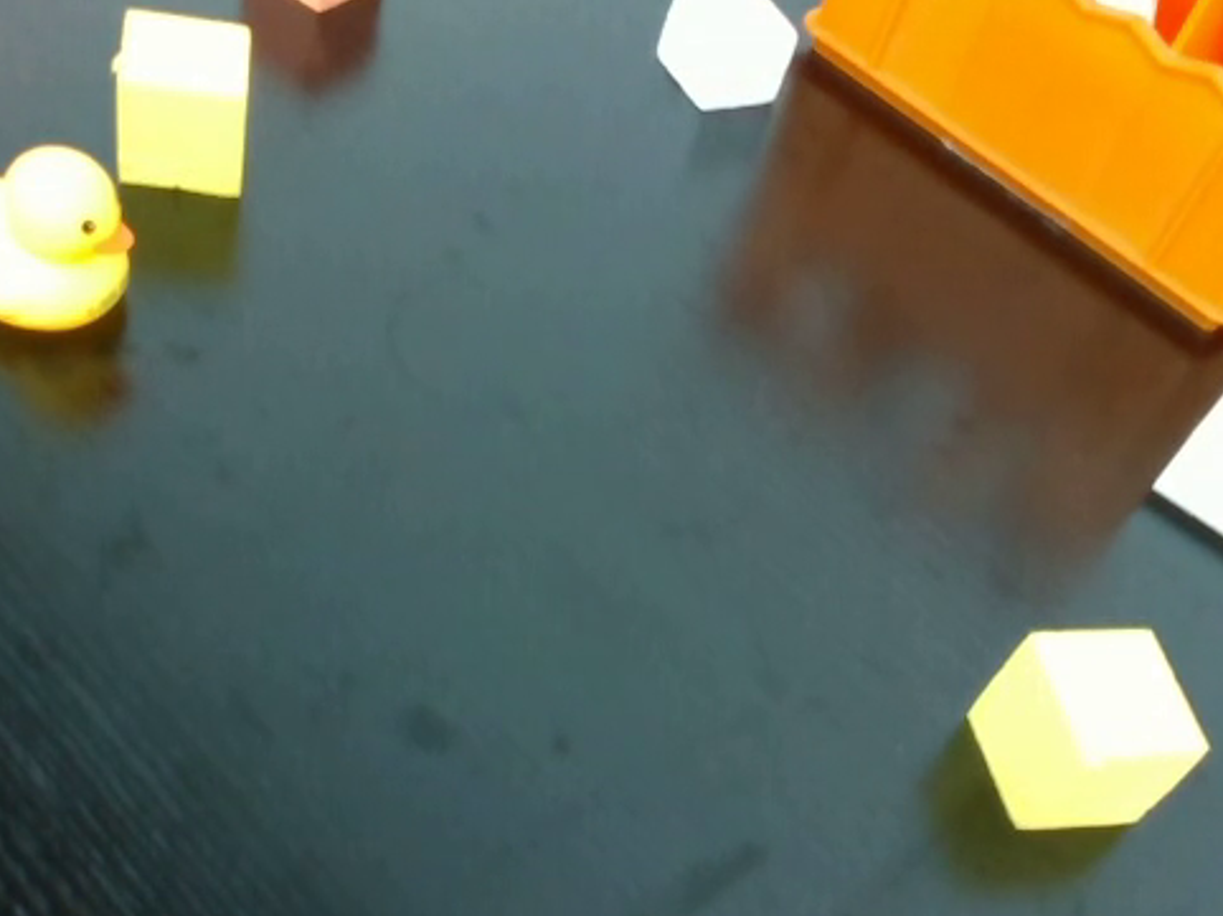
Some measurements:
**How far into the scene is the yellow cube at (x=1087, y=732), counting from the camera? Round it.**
approx. 36 cm

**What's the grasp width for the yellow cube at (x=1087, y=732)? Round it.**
approx. 5 cm

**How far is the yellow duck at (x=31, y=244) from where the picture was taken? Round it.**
approx. 39 cm

